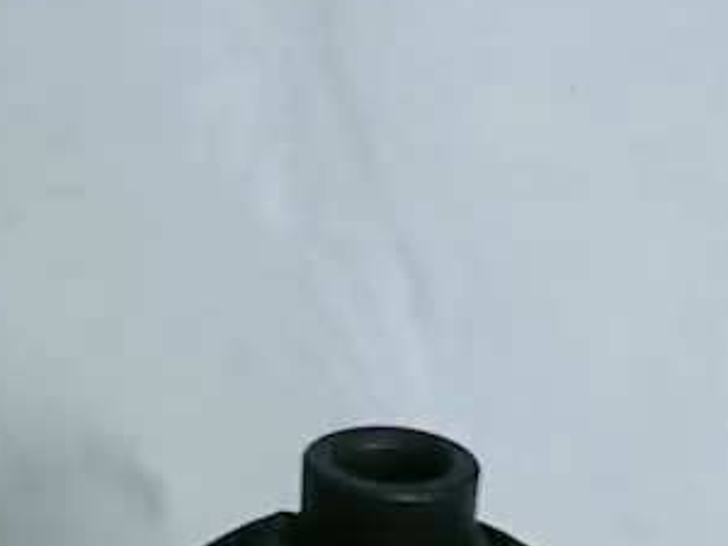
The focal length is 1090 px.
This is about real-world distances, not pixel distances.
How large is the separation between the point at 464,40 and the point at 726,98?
0.07 metres

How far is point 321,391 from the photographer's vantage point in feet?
0.81

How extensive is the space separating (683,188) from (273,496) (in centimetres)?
12.0

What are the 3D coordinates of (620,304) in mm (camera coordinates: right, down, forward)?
(59, 7, 252)

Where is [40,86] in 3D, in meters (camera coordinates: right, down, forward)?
(-0.076, -0.044, 0.270)

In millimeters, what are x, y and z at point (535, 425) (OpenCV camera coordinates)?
(39, 34, 244)

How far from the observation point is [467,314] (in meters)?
0.25

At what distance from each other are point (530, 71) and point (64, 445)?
5.52 inches

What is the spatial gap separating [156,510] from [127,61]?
10.8 centimetres

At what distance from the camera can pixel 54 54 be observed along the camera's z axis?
273 mm

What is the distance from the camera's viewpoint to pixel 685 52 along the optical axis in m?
0.27

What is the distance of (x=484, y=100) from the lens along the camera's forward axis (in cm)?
26.8

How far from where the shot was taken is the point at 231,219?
26.0cm

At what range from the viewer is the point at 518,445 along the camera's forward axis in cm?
24.3

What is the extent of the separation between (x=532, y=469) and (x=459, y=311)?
40mm

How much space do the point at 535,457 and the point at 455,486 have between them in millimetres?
119

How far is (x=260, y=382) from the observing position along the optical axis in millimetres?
248

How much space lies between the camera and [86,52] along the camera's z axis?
0.27 m
